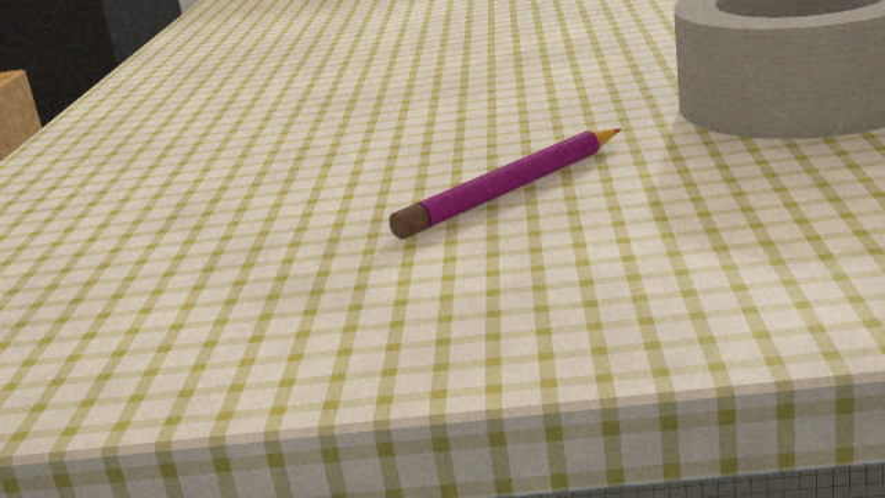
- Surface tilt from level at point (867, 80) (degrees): 90 deg
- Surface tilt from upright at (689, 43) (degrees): 0 deg
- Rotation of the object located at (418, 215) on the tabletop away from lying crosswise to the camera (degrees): 40 deg
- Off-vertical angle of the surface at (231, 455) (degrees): 0 deg
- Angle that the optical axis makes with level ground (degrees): 23 deg
